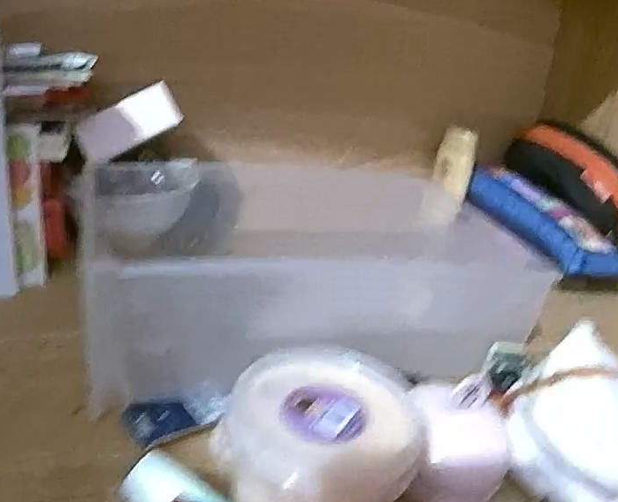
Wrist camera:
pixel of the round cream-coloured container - (317, 439)
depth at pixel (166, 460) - 18.2 cm
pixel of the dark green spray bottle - not visible
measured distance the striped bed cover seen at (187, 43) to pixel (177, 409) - striped bed cover not visible
